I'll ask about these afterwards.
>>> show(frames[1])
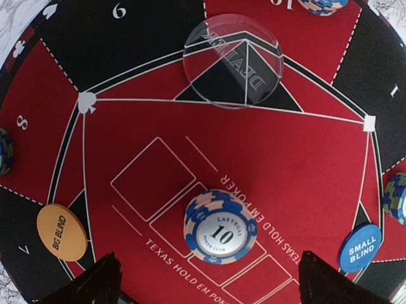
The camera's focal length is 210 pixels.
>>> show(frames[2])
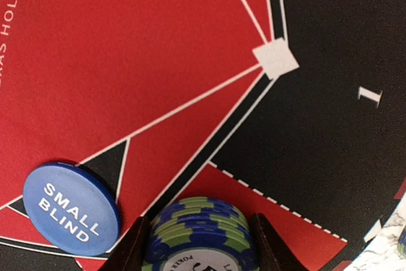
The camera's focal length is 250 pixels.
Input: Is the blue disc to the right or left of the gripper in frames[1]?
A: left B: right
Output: B
